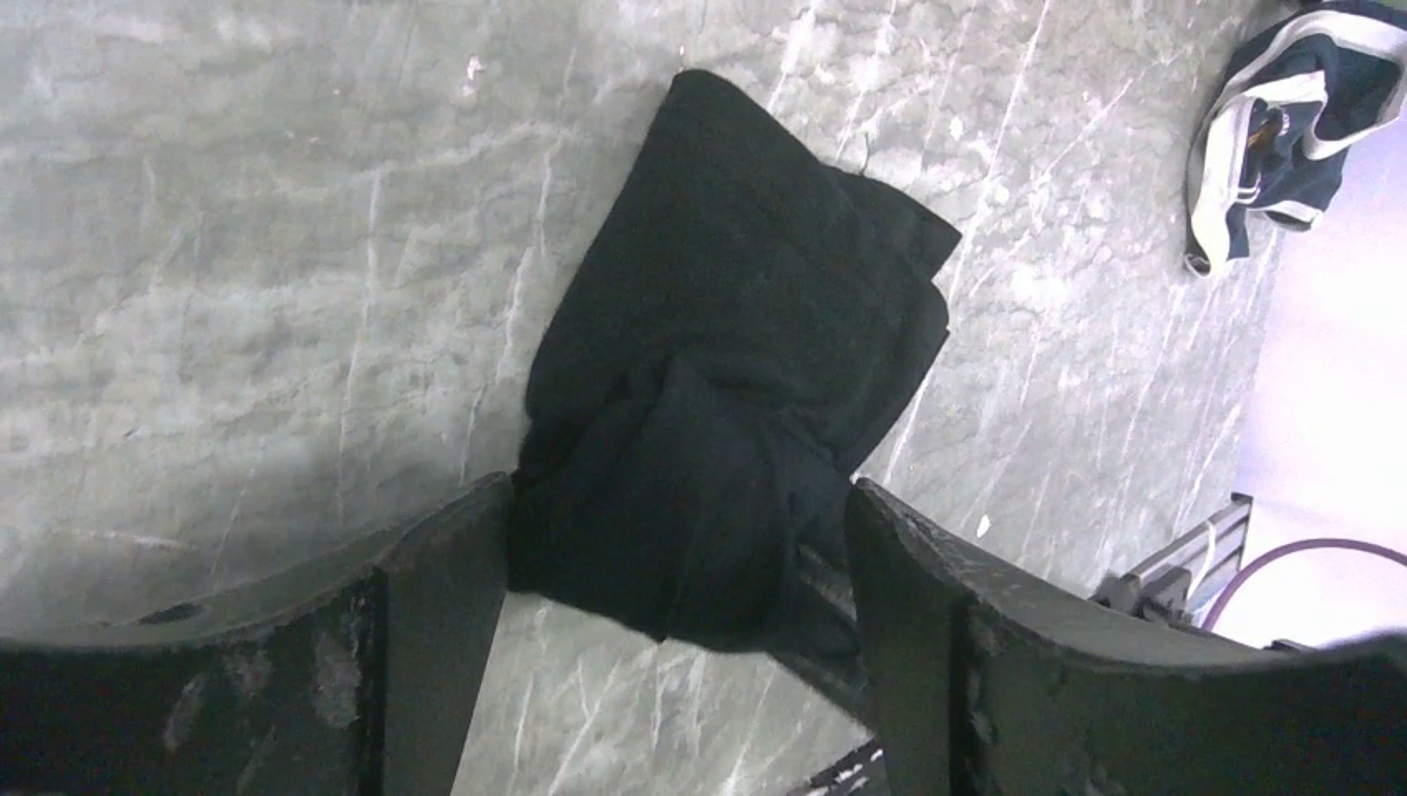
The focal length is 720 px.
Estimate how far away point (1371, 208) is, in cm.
54.3
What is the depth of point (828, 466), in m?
0.193
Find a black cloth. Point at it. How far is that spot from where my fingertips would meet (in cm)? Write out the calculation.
Where the fingertips would meet: at (672, 486), depth ≈ 14.9 cm
Black cloth: at (745, 339), depth ≈ 17.7 cm
Forward = object depth − fingertip depth = 17.7 − 14.9 = 2.8 cm
Right of the fingertips ≈ 1.7 cm
Down from the fingertips ≈ -3.3 cm
Distance = √(forward² + right² + down²) = √(2.8² + 1.7² + (-3.3)²) = 4.6 cm
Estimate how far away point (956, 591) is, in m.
0.085
